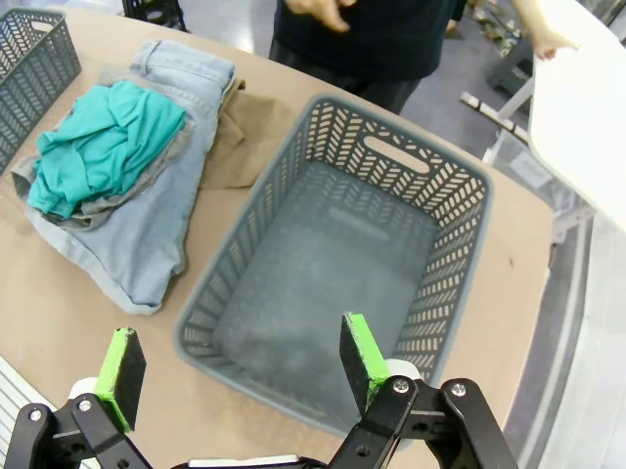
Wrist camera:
Q1. Could you tell me how far apart pixel (x=261, y=104) and pixel (x=197, y=374) really are, in cm? Digits only.
A1. 35

Q2. Which one is less deep in the scene, pixel (x=197, y=374) or pixel (x=372, y=358)?
A2. pixel (x=372, y=358)

Q3. Camera-to-pixel (x=59, y=351) range, in cm? Digits only.
A3. 35

Q4. Pixel (x=59, y=351) from pixel (x=229, y=171), distance, in cm? Digits only.
A4. 32

